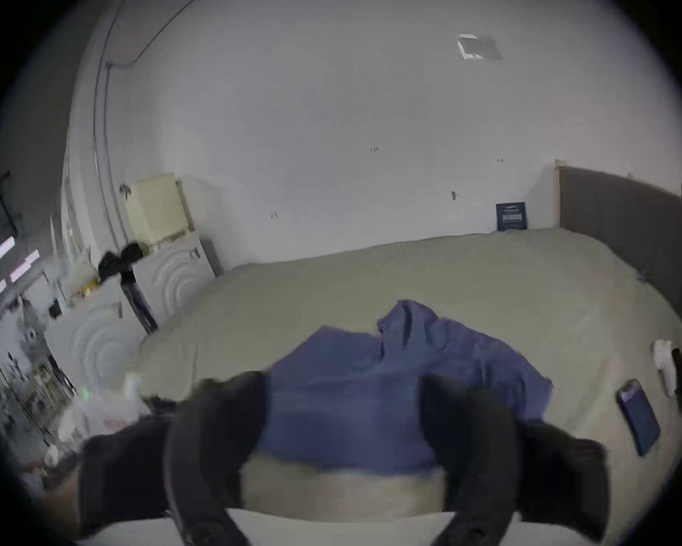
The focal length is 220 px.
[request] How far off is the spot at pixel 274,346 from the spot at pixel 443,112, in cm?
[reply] About 114.8 centimetres
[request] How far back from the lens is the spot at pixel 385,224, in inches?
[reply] About 41.5 inches
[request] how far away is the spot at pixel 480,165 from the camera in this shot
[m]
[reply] About 0.804 metres
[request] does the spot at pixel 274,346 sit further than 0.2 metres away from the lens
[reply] Yes
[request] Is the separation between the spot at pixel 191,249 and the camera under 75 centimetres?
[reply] No
